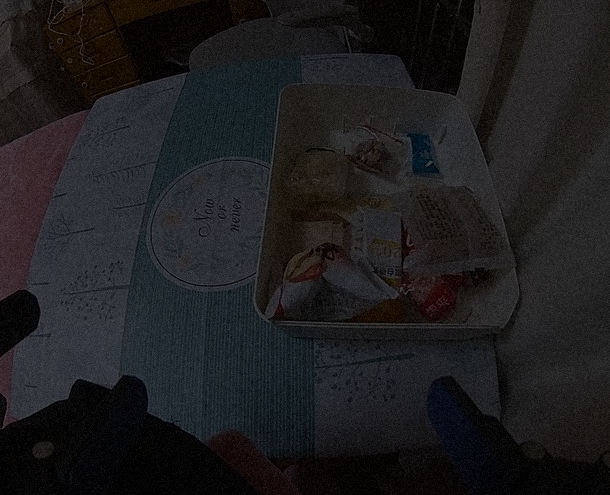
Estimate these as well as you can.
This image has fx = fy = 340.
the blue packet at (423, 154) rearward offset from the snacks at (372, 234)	0.086 m
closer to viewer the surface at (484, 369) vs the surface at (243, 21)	the surface at (484, 369)
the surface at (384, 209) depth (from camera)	0.383 m
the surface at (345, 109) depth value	0.441 m
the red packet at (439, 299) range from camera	0.302 m
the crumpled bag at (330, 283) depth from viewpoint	0.273 m
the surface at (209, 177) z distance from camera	0.454 m
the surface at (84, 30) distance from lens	0.984 m
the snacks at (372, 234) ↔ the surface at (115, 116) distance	0.555 m
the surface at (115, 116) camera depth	0.557 m
